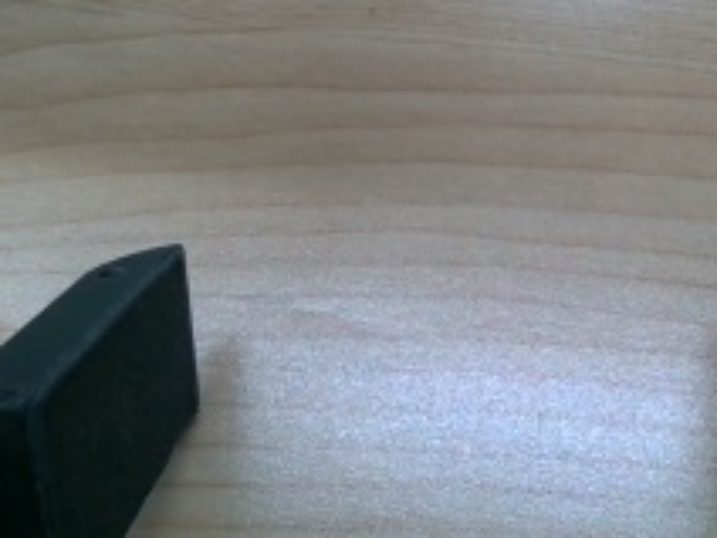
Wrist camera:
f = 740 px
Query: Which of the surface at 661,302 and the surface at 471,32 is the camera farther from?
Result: The surface at 471,32.
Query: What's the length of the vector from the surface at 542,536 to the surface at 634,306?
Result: Roughly 3.6 centimetres.
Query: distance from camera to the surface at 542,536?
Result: Roughly 9.3 centimetres.
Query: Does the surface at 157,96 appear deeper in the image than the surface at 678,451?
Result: Yes.
